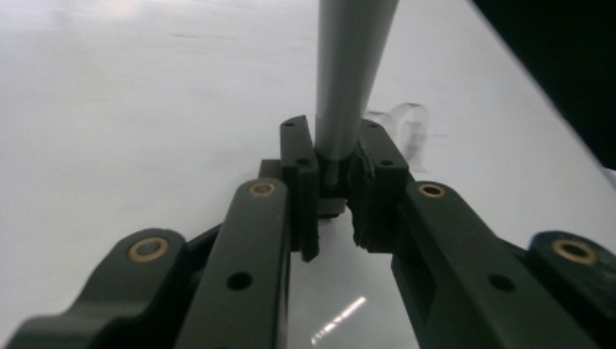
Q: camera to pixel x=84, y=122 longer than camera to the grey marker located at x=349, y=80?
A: yes
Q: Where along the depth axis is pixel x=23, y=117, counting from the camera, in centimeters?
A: 9.9 centimeters
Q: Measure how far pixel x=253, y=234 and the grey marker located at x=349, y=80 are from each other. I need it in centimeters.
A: 3.9 centimeters
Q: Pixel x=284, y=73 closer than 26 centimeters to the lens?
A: yes
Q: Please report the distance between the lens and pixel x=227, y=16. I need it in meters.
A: 0.143 meters
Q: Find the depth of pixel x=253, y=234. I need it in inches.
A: 2.5 inches
